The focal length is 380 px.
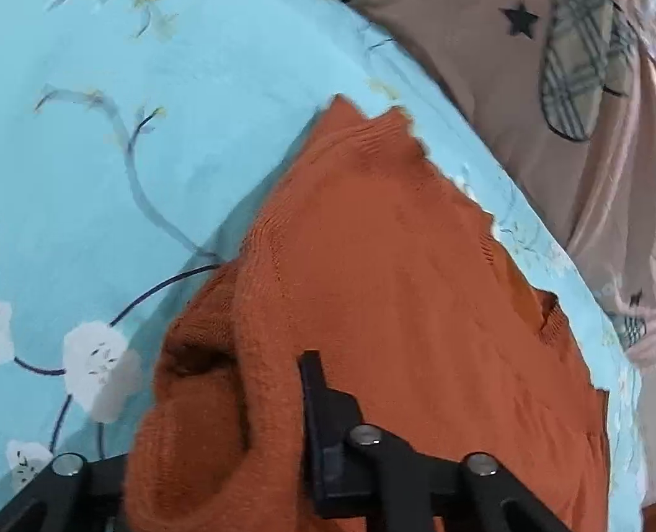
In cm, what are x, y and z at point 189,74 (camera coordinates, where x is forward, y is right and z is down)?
(17.6, -7.1, -10.3)

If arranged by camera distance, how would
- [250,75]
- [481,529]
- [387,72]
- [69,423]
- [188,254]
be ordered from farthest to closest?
[387,72] > [250,75] > [188,254] > [69,423] > [481,529]

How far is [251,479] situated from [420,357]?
135 mm

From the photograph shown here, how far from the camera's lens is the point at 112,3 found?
159mm

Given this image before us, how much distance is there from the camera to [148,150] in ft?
0.47

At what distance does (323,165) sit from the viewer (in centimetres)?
19.0

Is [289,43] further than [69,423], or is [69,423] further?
[289,43]

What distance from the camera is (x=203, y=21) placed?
200 mm

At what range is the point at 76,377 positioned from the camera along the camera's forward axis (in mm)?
89

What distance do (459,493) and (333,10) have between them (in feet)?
1.27

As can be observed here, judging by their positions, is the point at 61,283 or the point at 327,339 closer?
the point at 61,283

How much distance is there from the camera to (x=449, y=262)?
0.25 m

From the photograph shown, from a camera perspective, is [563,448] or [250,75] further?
[563,448]

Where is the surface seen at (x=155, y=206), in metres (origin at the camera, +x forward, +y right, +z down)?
(0.134, -0.065, -0.023)

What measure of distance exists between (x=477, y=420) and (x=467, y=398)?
0.02 meters

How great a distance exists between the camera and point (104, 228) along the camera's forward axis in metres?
0.12

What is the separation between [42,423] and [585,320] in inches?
24.12

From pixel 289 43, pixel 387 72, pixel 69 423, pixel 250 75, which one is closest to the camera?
pixel 69 423

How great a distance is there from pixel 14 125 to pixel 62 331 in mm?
85

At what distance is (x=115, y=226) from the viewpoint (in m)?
0.12

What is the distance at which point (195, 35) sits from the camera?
191 mm

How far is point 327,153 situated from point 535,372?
251 mm

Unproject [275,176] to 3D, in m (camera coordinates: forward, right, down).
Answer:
(0.186, -0.026, -0.044)
